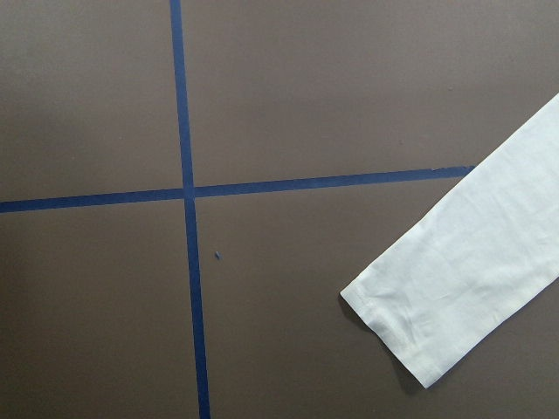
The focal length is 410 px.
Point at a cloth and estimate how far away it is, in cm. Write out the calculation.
Location: (480, 255)
Opposite edges: (448, 193), (537, 293)
Size in pixels = √((537 - 448)² + (293 - 193)²) = 134 px
Actual size ≈ 12.6 cm
Depth = focal length × actual size / size in pixels = 410 × 12.6 / 134 = 38.6 cm
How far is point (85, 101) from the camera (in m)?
0.385
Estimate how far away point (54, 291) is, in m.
0.377
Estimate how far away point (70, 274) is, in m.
0.378
